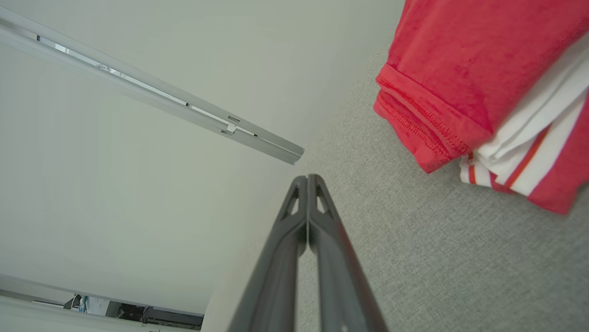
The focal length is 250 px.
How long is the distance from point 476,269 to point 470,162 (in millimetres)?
66

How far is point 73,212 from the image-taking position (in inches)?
34.65

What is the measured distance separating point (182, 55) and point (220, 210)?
1.817ft

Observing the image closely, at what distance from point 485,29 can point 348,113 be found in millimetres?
222

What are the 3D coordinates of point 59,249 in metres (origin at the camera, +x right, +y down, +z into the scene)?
(-0.944, 0.337, 0.967)

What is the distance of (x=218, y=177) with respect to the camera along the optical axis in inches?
34.35

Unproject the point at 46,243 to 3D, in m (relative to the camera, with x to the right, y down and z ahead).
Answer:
(-0.971, 0.302, 0.939)

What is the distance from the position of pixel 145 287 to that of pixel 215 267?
1.177 ft

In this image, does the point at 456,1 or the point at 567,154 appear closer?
the point at 567,154

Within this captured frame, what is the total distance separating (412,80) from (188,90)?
2.196ft

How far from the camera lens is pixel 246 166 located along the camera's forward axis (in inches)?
33.87

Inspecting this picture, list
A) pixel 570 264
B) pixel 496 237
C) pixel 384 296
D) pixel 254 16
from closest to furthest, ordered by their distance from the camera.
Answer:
pixel 570 264 < pixel 496 237 < pixel 384 296 < pixel 254 16

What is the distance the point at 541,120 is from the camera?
0.397 ft

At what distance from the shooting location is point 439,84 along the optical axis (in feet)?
0.543

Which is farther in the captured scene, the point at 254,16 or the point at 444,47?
the point at 254,16

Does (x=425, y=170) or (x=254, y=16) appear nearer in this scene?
(x=425, y=170)

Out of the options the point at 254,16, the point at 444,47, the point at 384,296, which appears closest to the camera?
the point at 444,47

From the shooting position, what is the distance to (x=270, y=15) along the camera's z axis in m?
0.622

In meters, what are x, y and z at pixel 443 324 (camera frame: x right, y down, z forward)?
(0.091, 0.096, 0.146)

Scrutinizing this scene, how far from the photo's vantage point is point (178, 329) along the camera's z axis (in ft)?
3.617

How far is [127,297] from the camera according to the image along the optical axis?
3.846 feet

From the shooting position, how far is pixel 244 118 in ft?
2.512
